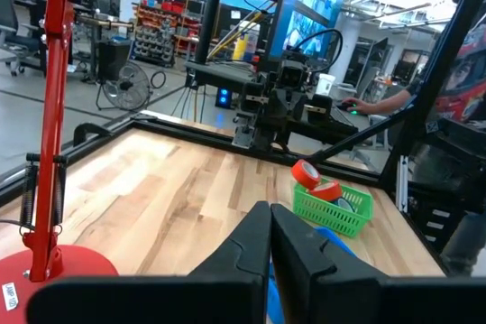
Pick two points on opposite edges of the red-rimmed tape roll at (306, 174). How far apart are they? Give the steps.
Real size ≈ 6.6 cm
Opposite edges: (295, 164), (316, 185)
Size in pixels = √((316 − 295)² + (185 − 164)²) = 30 px
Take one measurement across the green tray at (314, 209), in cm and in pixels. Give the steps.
Real size ≈ 16.1 cm
Opposite edges: (294, 192), (370, 219)
Size in pixels = √((370 − 294)² + (219 − 192)²) = 81 px
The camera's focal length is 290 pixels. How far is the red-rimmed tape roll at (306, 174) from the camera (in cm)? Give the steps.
Distance = focal length × real size / size in pixels = 290 × 6.6 / 30 = 63.8 cm
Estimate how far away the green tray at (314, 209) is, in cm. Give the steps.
Distance = focal length × real size / size in pixels = 290 × 16.1 / 81 = 57.6 cm
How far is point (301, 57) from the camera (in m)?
0.66
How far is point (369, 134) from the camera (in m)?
0.83
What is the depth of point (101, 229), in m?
0.46
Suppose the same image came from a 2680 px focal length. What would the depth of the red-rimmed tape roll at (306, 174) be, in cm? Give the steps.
Distance = focal length × real size / size in pixels = 2680 × 6.6 / 30 = 589.6 cm
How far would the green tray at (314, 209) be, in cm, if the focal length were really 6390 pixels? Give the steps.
Distance = focal length × real size / size in pixels = 6390 × 16.1 / 81 = 1270.1 cm
